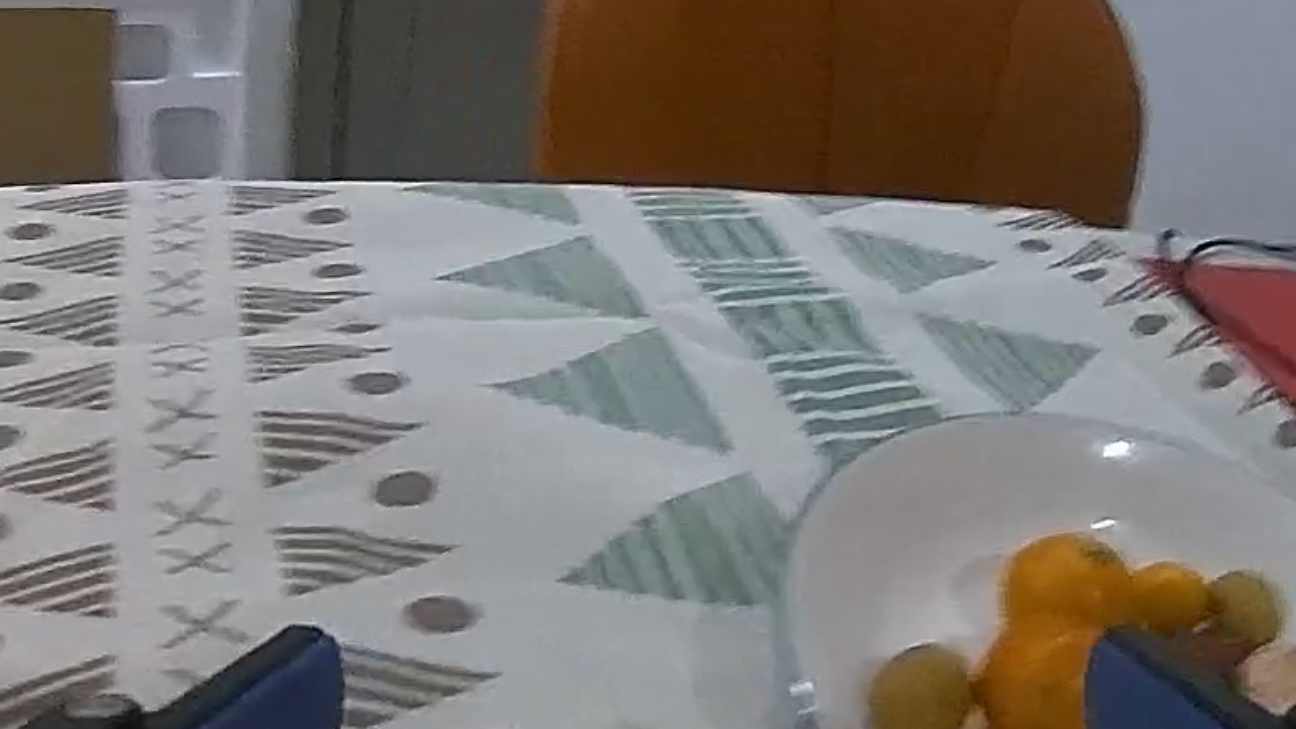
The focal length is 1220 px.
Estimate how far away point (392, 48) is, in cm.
165.1
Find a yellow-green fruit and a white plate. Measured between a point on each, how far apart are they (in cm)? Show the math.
Yellow-green fruit: pixel (916, 702), depth ~ 27.6 cm
White plate: pixel (899, 540), depth ~ 33.0 cm
Difference across the image ~ 3.1 cm
Depth difference = 33.0 - 27.6 = 5.4 cm
Distance = sqrt(difference across the image**2 + depth difference**2) = sqrt(3.1**2 + 5.4**2) = 6.2 cm
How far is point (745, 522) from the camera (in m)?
0.354
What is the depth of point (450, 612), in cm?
30.5
